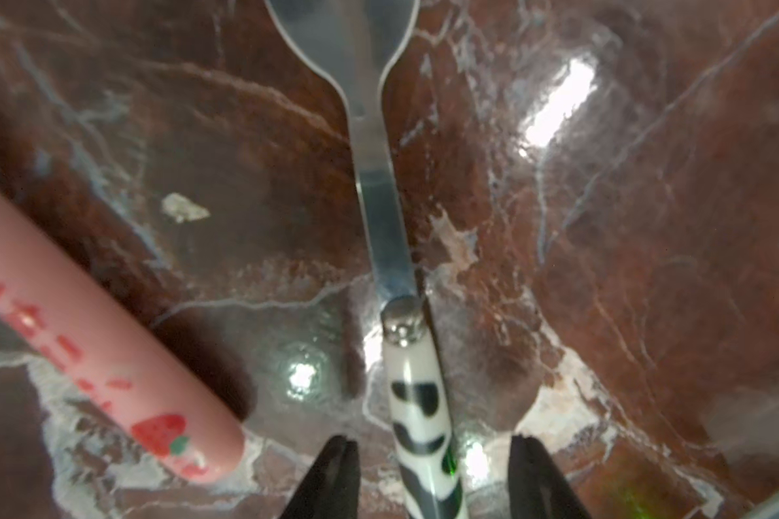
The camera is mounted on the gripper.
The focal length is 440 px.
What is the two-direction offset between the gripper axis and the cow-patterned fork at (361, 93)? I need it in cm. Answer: It's 1.3 centimetres to the left and 7.0 centimetres up.
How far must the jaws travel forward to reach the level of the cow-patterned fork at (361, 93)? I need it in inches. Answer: 0.5 inches along the approach axis.
